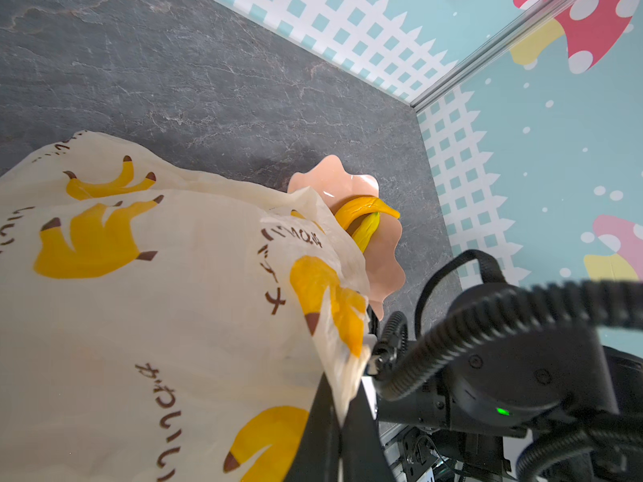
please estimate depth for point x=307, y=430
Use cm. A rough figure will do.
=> 7 centimeters.
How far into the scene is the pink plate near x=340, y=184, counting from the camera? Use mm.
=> The pink plate near x=340, y=184 sits about 465 millimeters away.
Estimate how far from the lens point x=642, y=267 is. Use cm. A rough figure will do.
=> Roughly 48 centimeters.
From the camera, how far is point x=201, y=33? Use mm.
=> 424 millimeters.
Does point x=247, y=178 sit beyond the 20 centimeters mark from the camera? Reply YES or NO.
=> YES
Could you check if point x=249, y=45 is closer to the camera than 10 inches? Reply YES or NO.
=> NO
